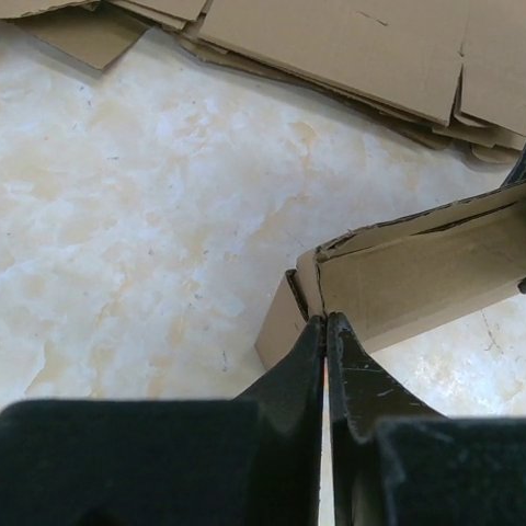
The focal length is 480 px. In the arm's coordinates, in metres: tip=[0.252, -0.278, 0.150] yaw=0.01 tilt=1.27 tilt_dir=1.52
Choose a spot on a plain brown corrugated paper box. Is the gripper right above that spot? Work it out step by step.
Plain brown corrugated paper box: pixel (422, 267)
Where the gripper would land: (284, 385)
Gap right in the picture ≈ 0.034 m
Gap up in the picture ≈ 0.023 m
Picture right, in the arm's axes = (cos(yaw), sin(yaw)) = (cos(0.01), sin(0.01)) = (1.000, 0.010)
Picture up, in the arm's axes = (-sin(yaw), cos(yaw)) = (-0.010, 1.000)
Move = gap right * picture right + gap up * picture up = 0.034 * (1.000, 0.010) + 0.023 * (-0.010, 1.000) = (0.034, 0.023) m
Target = tip + move = (0.252, -0.278) + (0.034, 0.023) = (0.286, -0.255) m
Distance to move = sqrt(0.034^2 + 0.023^2) = 0.041 m
Lined up (within 0.02 m)? 0.041 >= 0.02, so no
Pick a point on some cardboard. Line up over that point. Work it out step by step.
Cardboard: pixel (93, 35)
Where the gripper would land: (284, 385)
Gap right in the picture ≈ -0.137 m
Gap up in the picture ≈ 0.217 m
Picture right, in the arm's axes = (cos(yaw), sin(yaw)) = (cos(0.01), sin(0.01)) = (1.000, 0.010)
Picture up, in the arm's axes = (-sin(yaw), cos(yaw)) = (-0.010, 1.000)
Move = gap right * picture right + gap up * picture up = -0.137 * (1.000, 0.010) + 0.217 * (-0.010, 1.000) = (-0.139, 0.216) m
Target = tip + move = (0.252, -0.278) + (-0.139, 0.216) = (0.113, -0.062) m
Distance to move = sqrt((-0.139)^2 + 0.216^2) = 0.257 m
Lined up to begin with (within 0.02 m)? 0.257 >= 0.02, so no
